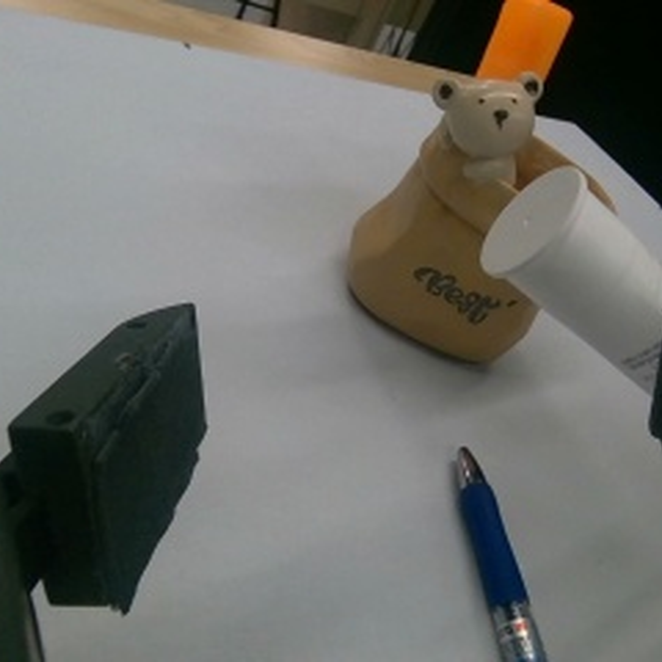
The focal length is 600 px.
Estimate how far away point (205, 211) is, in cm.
25.0
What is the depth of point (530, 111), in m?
0.192
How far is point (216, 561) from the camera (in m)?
0.155
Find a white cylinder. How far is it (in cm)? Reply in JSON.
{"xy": [558, 249], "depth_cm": 11.2}
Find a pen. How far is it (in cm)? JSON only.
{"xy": [506, 597], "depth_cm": 17.6}
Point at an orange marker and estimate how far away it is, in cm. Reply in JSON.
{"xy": [519, 56], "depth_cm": 21.5}
